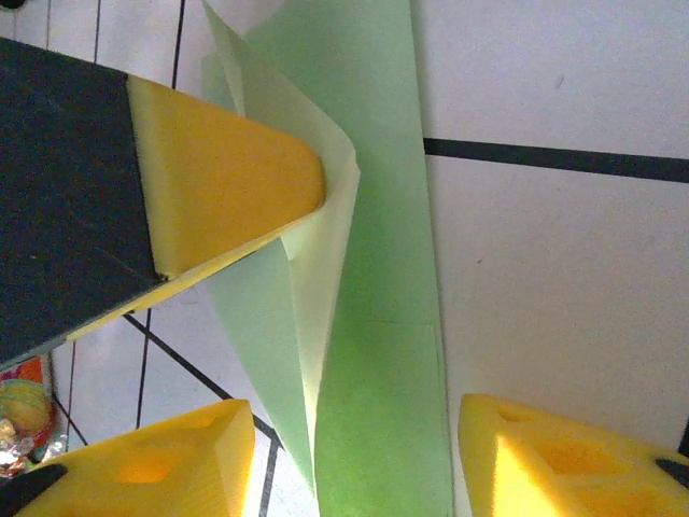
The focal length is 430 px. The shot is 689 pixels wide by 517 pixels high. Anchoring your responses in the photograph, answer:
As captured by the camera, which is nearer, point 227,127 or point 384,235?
point 227,127

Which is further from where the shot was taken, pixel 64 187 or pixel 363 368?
pixel 363 368

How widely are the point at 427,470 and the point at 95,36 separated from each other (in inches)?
11.33

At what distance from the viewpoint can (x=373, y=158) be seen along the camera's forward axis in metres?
0.116

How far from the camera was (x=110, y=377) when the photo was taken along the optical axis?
0.240 metres

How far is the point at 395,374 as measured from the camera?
0.112 m

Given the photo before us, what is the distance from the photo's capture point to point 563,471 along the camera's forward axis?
7.1 cm

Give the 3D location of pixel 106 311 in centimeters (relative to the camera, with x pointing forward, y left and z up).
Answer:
(7.4, 4.2, -0.9)

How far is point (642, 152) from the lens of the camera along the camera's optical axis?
7.6cm

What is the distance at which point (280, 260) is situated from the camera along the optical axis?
142mm

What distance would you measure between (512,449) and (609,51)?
74 mm

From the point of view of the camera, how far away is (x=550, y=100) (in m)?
0.086

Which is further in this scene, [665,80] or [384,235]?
[384,235]

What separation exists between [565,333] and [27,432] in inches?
13.49

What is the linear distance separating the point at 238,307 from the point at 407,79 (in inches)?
3.86

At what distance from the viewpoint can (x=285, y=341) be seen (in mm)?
140

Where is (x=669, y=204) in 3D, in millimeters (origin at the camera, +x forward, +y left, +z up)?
(74, -57, 10)

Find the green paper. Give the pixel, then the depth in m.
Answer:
(377, 323), 0.116 m
